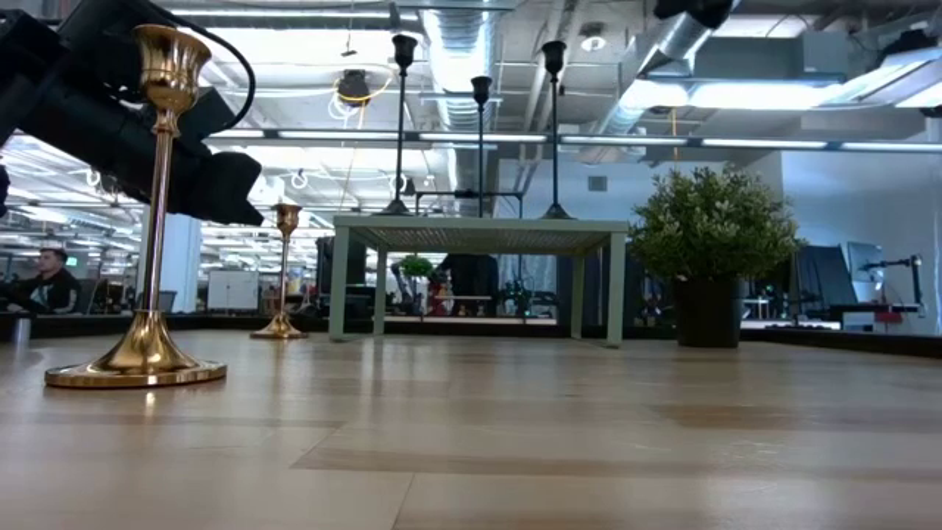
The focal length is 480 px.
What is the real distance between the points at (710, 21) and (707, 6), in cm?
1.7
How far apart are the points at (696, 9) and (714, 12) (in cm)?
1.9
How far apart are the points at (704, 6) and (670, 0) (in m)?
0.12
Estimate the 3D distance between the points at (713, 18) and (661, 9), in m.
0.12
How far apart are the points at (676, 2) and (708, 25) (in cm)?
11.5
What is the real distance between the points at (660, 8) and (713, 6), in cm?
12.6
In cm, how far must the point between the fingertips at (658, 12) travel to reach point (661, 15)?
0.4
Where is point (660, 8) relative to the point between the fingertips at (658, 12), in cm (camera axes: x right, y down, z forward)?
-0.1, -0.2, -0.5
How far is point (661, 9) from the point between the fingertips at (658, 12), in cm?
0.5
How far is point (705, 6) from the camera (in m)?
0.54
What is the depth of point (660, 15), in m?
0.47
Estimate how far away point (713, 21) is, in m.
0.53
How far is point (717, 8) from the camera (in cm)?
53.3
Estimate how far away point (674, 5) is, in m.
0.45
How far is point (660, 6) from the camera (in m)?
0.46
